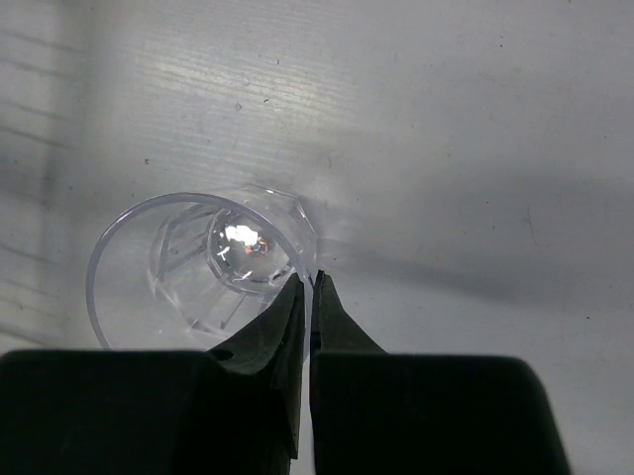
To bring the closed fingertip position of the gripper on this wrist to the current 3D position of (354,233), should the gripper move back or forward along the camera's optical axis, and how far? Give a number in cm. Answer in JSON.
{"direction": "forward", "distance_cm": 6.7}

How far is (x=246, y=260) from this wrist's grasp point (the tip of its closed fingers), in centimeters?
8.3

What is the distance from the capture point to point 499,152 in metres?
0.197

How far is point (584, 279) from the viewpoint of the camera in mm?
204

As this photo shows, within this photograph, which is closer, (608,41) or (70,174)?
(608,41)

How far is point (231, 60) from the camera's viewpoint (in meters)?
0.207

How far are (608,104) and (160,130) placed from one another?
0.762ft

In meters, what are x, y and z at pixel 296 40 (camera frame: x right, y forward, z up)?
(-0.015, 0.200, 0.101)

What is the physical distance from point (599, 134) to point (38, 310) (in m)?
0.351

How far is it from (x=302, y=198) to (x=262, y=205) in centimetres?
2.3

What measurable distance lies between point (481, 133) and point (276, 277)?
0.438 ft

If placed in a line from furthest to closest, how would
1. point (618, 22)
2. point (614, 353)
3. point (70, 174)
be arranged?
point (70, 174) → point (614, 353) → point (618, 22)

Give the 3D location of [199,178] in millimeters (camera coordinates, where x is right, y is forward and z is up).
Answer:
(-72, 223, 33)

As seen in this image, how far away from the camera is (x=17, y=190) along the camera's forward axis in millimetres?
243

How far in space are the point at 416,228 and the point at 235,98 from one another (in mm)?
121

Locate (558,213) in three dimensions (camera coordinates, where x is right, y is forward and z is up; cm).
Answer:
(12.0, 19.9, 1.1)

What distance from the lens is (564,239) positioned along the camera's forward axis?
0.201 m

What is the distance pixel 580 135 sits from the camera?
18.9cm

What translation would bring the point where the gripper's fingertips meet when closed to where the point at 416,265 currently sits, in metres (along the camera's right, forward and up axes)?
(0.056, 0.066, 0.002)

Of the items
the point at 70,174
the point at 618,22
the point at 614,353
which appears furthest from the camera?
the point at 70,174

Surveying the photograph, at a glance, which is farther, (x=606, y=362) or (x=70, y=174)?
(x=70, y=174)

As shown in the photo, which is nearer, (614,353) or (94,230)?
(614,353)

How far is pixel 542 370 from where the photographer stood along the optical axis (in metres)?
0.218

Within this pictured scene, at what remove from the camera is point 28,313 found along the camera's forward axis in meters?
0.262

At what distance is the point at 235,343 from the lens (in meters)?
0.083

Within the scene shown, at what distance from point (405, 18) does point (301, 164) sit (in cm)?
8.9

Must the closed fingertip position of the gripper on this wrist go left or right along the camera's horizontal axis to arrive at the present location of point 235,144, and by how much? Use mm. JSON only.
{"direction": "left", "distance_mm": 44}
